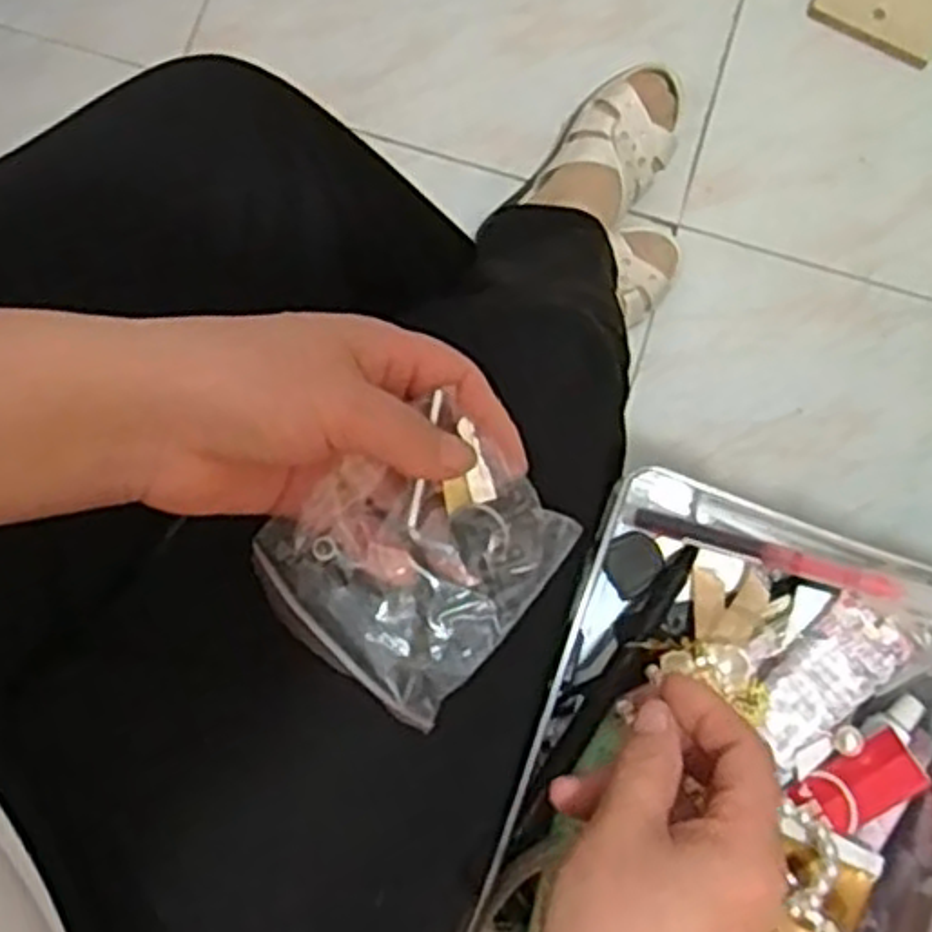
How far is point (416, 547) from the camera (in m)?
0.341
